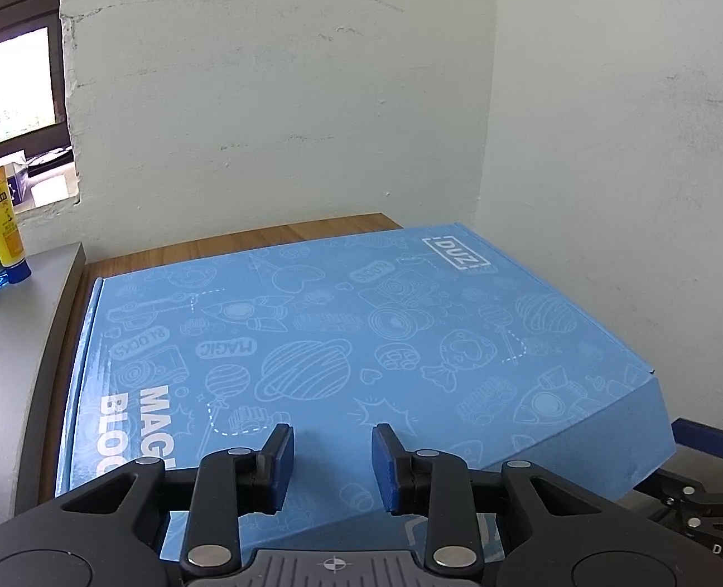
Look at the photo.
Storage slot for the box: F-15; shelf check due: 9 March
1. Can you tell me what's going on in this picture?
A black two-fingered gripper is in front of a large blue box with white doodles, resting on a wooden surface in the corner of a pale-walled room.
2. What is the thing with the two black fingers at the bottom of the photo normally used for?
Gripping and picking up objects
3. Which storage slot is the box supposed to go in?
The box should go in slot F-15.
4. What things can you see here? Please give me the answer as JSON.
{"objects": ["blue cardboard box", "black gripper", "yellow tube with a blue cap", "wooden surface", "grey ledge", "window", "pale walls"]}
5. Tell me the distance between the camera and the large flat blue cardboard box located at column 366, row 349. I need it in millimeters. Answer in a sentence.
The large flat blue cardboard box located at column 366, row 349 has a depth from the camera of 230 mm.
